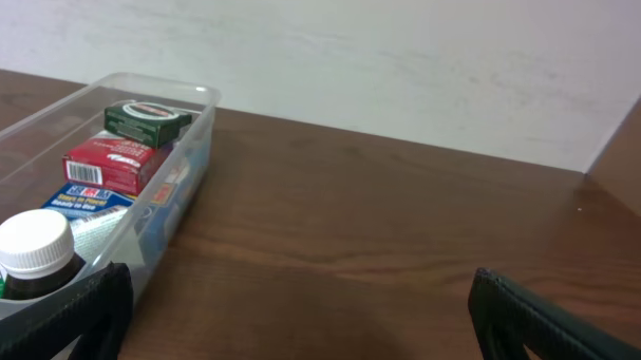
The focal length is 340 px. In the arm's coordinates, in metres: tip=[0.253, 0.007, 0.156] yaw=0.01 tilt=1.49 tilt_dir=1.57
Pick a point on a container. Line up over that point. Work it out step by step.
Container: at (13, 160)
Spot straight below the gripper: below the image
Error right in the image ≈ -0.216 m
Error up in the image ≈ 0.167 m
Image right, in the arm's axes = (cos(yaw), sin(yaw)) = (cos(0.01), sin(0.01)) = (1.000, 0.010)
Image up, in the arm's axes = (-sin(yaw), cos(yaw)) = (-0.010, 1.000)
Move = error right × image right + error up × image up = -0.216 × (1.000, 0.010) + 0.167 × (-0.010, 1.000) = (-0.218, 0.165) m
New position = tip + move = (0.253, 0.007) + (-0.218, 0.165) = (0.035, 0.172) m
Length of the move = √((-0.218)² + 0.165²) = 0.273 m
Lined up before moving (within 0.02 m)? 0.273 ≥ 0.02, so no
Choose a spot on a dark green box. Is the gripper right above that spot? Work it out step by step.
Dark green box: at (149, 122)
Spot straight below the gripper: below the image
Error right in the image ≈ -0.141 m
Error up in the image ≈ 0.245 m
Image right, in the arm's axes = (cos(yaw), sin(yaw)) = (cos(0.01), sin(0.01)) = (1.000, 0.010)
Image up, in the arm's axes = (-sin(yaw), cos(yaw)) = (-0.010, 1.000)
Move = error right × image right + error up × image up = -0.141 × (1.000, 0.010) + 0.245 × (-0.010, 1.000) = (-0.143, 0.244) m
New position = tip + move = (0.253, 0.007) + (-0.143, 0.244) = (0.110, 0.251) m
Length of the move = √((-0.143)² + 0.244²) = 0.283 m
Lined up (within 0.02 m)? 0.283 ≥ 0.02, so no
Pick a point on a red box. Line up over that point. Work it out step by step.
Red box: at (111, 163)
Spot straight below the gripper: below the image
Error right in the image ≈ -0.160 m
Error up in the image ≈ 0.203 m
Image right, in the arm's axes = (cos(yaw), sin(yaw)) = (cos(0.01), sin(0.01)) = (1.000, 0.010)
Image up, in the arm's axes = (-sin(yaw), cos(yaw)) = (-0.010, 1.000)
Move = error right × image right + error up × image up = -0.160 × (1.000, 0.010) + 0.203 × (-0.010, 1.000) = (-0.162, 0.201) m
New position = tip + move = (0.253, 0.007) + (-0.162, 0.201) = (0.091, 0.208) m
Length of the move = √((-0.162)² + 0.201²) = 0.258 m
Lined up before moving (within 0.02 m)? 0.258 ≥ 0.02, so no
